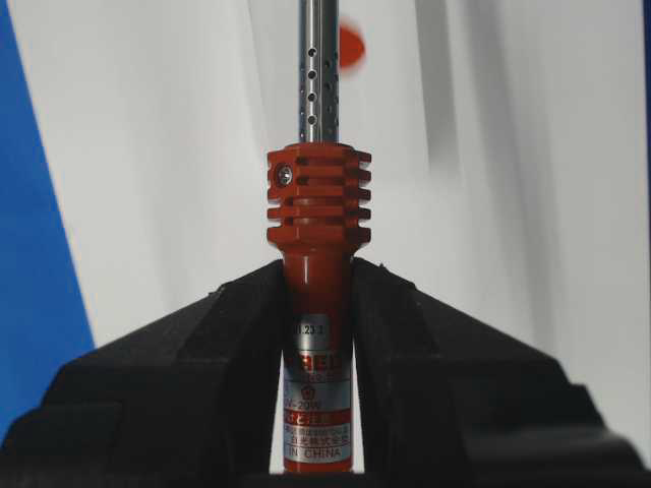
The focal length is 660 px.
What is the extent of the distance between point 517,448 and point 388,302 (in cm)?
4.6

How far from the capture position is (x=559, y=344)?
27.5 centimetres

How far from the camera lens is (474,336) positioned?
0.10 metres

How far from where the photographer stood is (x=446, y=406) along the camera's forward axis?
0.08 meters

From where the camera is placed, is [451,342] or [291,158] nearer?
[451,342]

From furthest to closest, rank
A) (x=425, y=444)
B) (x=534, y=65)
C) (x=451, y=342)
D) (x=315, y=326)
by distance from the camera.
(x=534, y=65) → (x=315, y=326) → (x=451, y=342) → (x=425, y=444)

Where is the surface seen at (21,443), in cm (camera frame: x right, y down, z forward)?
(-3.2, 2.0, 7.0)

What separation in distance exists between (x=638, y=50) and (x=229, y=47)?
0.502 ft

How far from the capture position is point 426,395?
7.8cm

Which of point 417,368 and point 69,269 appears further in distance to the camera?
point 69,269

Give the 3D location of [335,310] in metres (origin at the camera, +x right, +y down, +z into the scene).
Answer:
(0.003, 0.013, 0.149)

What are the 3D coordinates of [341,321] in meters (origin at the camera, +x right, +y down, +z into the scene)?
(0.005, 0.015, 0.149)

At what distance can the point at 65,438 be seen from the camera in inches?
2.76

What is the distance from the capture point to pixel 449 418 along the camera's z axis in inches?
2.93

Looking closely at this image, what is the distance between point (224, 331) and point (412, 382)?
0.03 m

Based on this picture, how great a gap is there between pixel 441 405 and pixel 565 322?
0.705 ft

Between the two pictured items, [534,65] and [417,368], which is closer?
[417,368]

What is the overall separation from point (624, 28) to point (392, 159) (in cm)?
10.3

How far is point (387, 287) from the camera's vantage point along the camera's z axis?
0.12m

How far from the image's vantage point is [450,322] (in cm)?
10.1

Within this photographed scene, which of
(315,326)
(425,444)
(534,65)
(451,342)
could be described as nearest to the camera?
(425,444)

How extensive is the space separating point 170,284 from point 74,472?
20.5 centimetres

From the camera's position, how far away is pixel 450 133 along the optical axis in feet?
0.83
